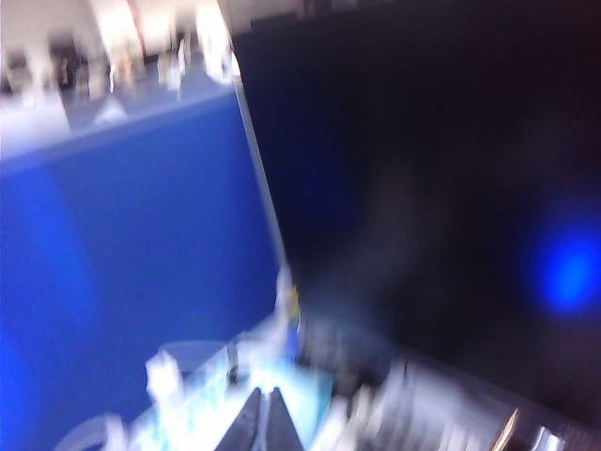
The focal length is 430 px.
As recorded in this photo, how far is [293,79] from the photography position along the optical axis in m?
0.37

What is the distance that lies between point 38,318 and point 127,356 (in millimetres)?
136

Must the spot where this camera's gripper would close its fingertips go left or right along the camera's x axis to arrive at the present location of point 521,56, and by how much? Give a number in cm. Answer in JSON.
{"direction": "right", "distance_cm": 13.6}

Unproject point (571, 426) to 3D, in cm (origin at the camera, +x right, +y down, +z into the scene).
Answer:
(22.8, 17.4, 36.7)

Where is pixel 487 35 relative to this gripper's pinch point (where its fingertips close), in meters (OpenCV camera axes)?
(0.119, -0.151, 0.163)

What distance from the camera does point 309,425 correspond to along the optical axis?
59.5cm

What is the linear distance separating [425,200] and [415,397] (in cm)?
40.1

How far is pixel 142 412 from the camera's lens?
2.119 feet

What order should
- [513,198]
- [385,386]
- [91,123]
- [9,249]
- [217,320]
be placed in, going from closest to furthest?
1. [513,198]
2. [9,249]
3. [91,123]
4. [385,386]
5. [217,320]

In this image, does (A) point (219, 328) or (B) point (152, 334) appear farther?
(A) point (219, 328)

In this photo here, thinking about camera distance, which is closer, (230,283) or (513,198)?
(513,198)

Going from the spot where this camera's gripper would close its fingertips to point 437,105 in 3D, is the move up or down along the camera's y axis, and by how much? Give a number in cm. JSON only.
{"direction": "up", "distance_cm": 12.1}

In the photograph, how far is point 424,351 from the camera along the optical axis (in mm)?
442

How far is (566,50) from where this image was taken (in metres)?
0.24

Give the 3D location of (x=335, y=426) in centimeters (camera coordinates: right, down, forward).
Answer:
(4.0, 27.3, 57.9)

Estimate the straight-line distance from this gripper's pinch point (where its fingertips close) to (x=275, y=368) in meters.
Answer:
0.62

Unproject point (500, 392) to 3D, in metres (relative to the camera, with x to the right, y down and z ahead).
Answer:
(0.183, 0.157, 0.402)

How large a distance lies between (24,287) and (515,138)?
53.5 centimetres

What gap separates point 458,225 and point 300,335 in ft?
1.30

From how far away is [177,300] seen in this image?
0.66m

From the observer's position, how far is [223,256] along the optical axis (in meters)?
0.70

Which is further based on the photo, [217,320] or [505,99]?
[217,320]

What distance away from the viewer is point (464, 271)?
0.36 metres

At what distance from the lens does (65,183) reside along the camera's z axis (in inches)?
20.36

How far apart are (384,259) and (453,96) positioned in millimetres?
173

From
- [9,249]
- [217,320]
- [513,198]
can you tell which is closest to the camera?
[513,198]

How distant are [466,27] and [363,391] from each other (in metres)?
0.51
